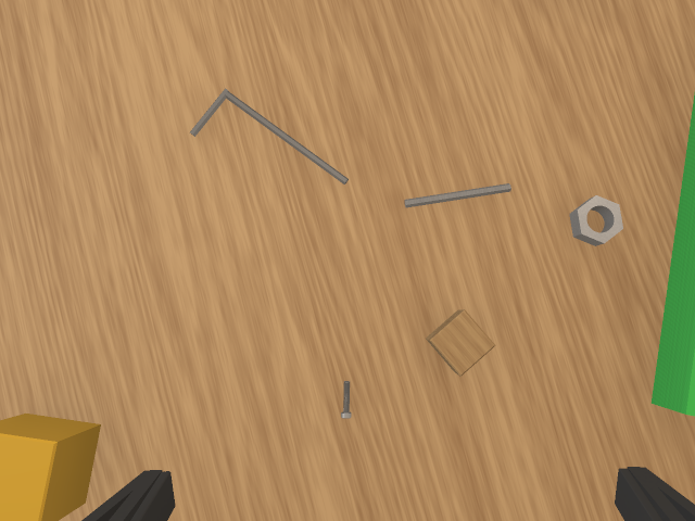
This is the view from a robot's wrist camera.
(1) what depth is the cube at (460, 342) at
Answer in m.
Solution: approximately 0.219 metres
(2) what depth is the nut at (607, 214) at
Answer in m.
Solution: approximately 0.235 metres
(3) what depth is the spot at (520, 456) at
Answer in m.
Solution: approximately 0.232 metres
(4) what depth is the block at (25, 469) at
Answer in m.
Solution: approximately 0.209 metres
